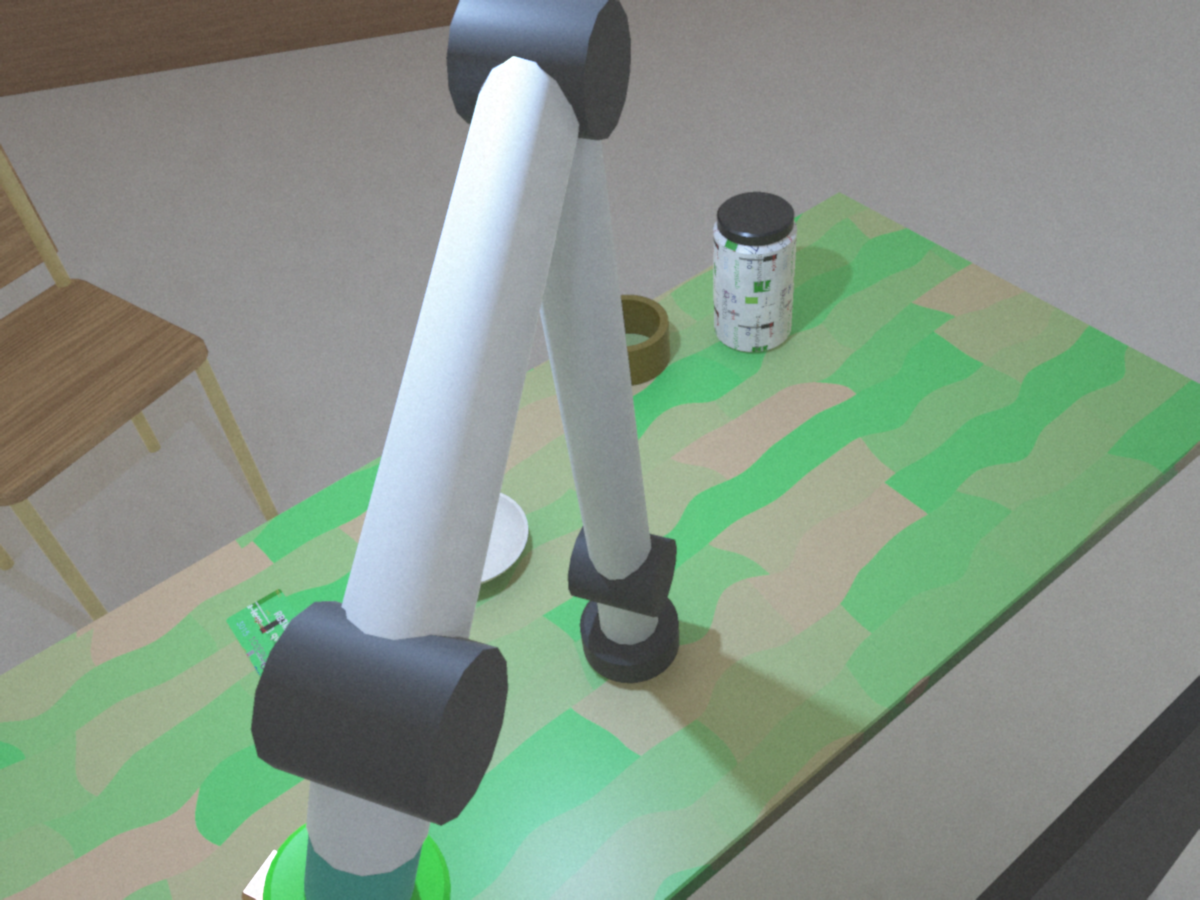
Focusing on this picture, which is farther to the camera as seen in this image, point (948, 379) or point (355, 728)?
point (948, 379)

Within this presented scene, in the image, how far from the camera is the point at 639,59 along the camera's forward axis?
11.378ft

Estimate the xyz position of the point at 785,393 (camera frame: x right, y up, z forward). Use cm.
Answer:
(19.0, 5.8, 111.2)

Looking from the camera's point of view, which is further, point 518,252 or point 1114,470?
point 1114,470

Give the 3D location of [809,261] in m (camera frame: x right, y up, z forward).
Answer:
(0.243, 0.219, 1.259)

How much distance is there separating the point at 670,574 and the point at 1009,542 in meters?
0.327

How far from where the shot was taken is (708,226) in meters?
2.814

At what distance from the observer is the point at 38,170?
3292mm

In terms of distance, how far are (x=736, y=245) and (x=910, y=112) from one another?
2320mm

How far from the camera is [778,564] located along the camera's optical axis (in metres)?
0.963

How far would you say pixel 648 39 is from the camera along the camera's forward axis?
355.7 centimetres

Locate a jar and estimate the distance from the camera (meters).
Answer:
[754,271], 1.074 meters

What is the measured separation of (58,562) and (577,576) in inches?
53.04

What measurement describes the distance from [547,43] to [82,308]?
1802 millimetres

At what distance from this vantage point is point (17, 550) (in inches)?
87.82

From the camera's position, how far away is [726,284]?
3.618 ft

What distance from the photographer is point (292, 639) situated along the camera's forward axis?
0.375 metres
